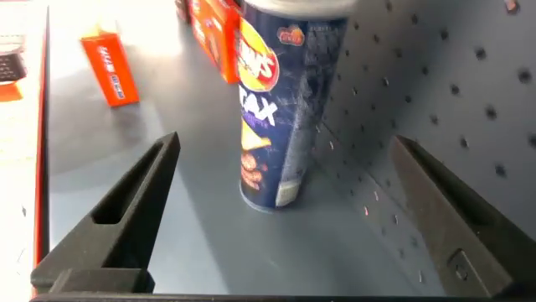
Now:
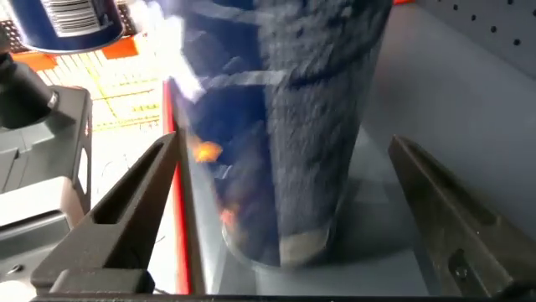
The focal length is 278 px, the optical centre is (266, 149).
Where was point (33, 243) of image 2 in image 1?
out of view
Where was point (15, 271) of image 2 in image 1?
out of view
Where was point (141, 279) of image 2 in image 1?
on the gripper
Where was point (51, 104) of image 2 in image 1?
out of view
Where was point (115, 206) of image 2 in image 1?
on the gripper
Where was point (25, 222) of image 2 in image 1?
out of view
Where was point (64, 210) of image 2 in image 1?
out of view
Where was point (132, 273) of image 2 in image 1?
on the gripper
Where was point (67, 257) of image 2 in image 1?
on the gripper
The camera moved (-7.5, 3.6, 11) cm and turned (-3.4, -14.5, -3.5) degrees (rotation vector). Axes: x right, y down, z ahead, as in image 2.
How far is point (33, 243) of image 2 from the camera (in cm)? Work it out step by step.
Same point in image 1: out of view, so can't triangulate
Depth by eye: about 33.7 cm
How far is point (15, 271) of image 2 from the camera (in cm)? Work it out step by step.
Same point in image 1: out of view, so can't triangulate
Depth by eye: about 31.7 cm
